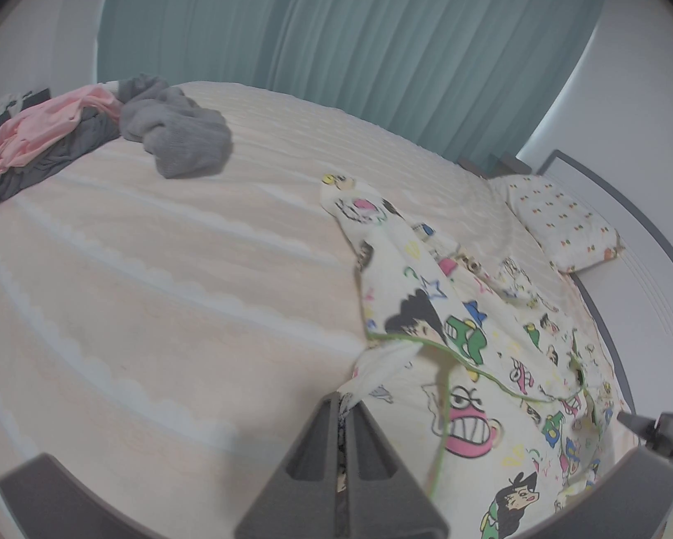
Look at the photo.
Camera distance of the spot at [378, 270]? Approx. 0.150 m.
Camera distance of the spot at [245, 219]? Approx. 0.195 m.
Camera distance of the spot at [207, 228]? Approx. 0.173 m.
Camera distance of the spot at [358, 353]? Approx. 0.140 m.
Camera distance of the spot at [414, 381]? Approx. 0.116 m.
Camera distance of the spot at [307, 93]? Approx. 1.074 m.
